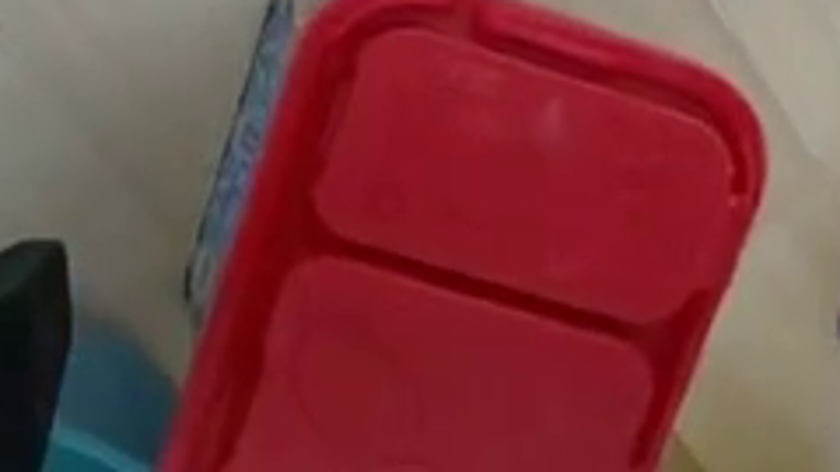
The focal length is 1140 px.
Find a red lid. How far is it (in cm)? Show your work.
Location: (512, 166)
Opposite edges: (229, 262), (672, 405)
Span in pixels = √((672 - 229)² + (405 - 262)²) = 466 px
Physical span ≈ 4.6 cm
Distance from the camera = focal length · physical span / span in pixels = 1140 · 4.6 / 466 = 11.3 cm
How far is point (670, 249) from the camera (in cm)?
10.9
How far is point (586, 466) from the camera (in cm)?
11.1
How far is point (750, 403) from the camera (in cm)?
20.2
